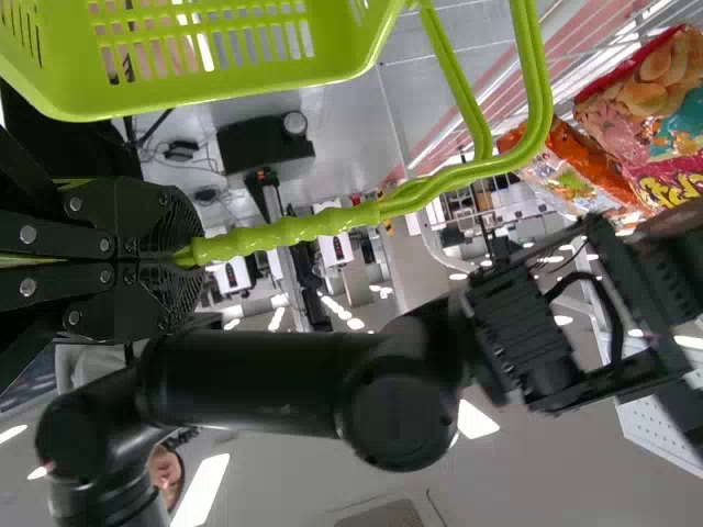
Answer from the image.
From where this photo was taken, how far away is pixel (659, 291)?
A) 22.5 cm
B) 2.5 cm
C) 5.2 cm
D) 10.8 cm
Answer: A
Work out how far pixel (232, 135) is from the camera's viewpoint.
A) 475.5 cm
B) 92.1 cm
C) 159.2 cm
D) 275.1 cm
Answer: D
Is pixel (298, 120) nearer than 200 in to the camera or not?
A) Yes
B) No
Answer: A
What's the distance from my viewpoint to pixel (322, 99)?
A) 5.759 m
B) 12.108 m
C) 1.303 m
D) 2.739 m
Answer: D
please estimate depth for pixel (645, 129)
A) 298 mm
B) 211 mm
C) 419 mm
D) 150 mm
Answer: C
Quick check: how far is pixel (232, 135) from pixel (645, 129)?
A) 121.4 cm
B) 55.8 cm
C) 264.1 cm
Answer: C
